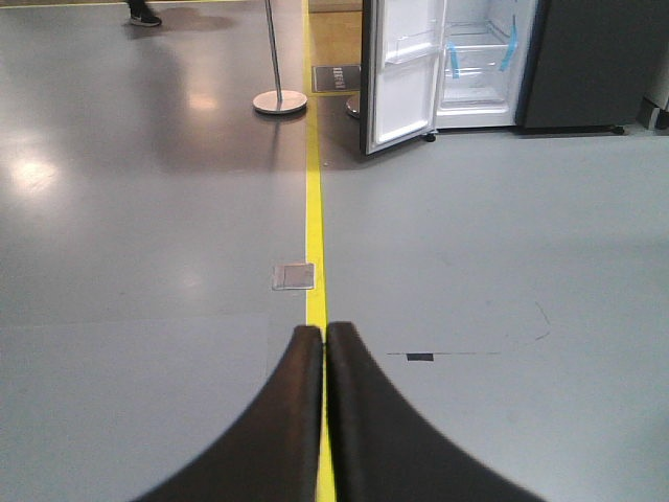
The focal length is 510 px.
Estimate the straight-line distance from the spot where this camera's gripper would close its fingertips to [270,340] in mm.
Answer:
1222

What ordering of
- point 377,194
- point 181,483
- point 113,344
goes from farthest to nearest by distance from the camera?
point 377,194, point 113,344, point 181,483

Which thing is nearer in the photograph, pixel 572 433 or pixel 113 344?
pixel 572 433

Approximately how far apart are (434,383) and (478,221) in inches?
27.37

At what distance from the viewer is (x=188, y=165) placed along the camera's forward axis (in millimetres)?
2109

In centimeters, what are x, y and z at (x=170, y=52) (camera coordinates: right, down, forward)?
(-100.3, -117.7, 345.4)

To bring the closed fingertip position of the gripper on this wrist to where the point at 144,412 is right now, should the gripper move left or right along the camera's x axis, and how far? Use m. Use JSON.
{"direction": "left", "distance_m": 0.390}

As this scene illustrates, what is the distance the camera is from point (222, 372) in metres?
1.23

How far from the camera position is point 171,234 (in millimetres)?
1709

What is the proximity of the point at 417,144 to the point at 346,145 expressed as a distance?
302 mm

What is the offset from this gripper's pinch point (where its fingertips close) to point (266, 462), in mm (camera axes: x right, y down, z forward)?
(-7, 0, -53)

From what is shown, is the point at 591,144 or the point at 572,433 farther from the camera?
the point at 591,144

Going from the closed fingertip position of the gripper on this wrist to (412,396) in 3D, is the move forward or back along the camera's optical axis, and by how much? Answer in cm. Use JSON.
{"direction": "forward", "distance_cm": 103.5}

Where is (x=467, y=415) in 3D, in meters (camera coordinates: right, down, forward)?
(0.313, 0.399, 1.114)

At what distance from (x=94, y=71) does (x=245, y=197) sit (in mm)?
1880

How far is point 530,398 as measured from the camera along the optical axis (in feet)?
3.74

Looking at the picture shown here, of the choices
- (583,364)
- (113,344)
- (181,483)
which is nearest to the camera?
(181,483)

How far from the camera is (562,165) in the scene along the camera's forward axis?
6.533 feet

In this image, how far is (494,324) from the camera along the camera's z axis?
1.33 m

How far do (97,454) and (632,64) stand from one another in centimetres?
224.9

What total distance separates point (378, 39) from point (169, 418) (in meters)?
1.34

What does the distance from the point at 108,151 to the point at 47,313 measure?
1021 mm

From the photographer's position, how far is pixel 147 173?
2071 millimetres

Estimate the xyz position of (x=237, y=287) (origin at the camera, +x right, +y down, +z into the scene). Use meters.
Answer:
(-0.241, 0.166, 1.484)

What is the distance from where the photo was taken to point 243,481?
2.52 inches

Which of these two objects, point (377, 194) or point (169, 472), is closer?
point (169, 472)

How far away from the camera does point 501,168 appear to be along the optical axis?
199.3 centimetres
